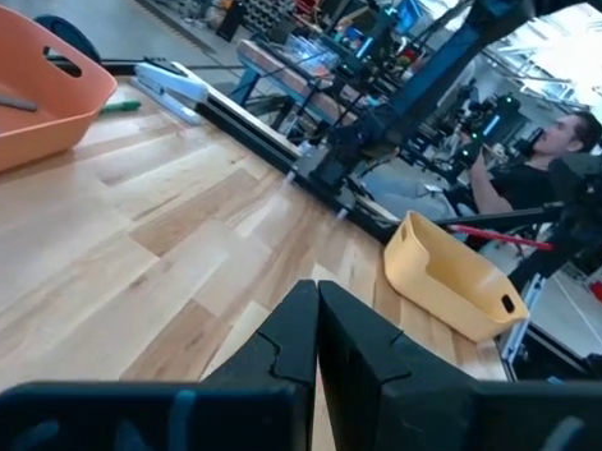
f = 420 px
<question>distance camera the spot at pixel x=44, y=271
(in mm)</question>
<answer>285</answer>
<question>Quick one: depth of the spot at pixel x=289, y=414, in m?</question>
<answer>0.034</answer>
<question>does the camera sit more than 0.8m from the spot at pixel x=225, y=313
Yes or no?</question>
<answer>no</answer>
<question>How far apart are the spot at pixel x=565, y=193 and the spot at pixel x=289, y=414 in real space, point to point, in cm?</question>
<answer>70.6</answer>
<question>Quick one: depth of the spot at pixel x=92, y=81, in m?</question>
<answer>0.412</answer>
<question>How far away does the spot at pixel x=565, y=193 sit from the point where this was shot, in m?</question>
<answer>0.619</answer>
